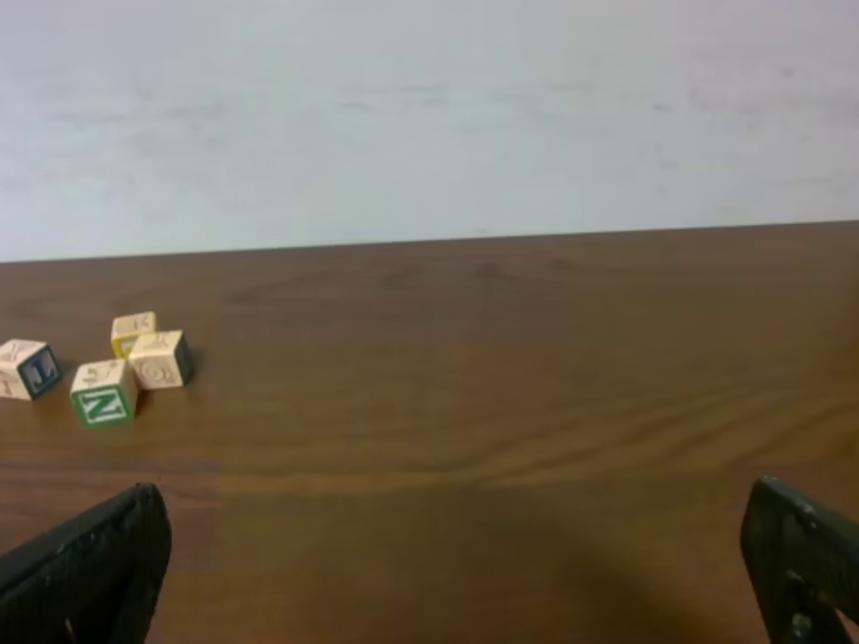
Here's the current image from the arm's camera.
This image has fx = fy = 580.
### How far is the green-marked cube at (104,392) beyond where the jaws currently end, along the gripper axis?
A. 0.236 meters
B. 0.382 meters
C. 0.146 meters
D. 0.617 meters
A.

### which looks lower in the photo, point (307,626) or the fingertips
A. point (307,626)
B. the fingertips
A.

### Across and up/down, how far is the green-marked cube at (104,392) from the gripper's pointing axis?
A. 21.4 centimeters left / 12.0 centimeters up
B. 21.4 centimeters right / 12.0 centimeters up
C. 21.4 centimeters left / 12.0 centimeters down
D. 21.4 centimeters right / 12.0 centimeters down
C.

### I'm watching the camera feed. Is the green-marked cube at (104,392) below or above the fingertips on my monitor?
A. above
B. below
A.

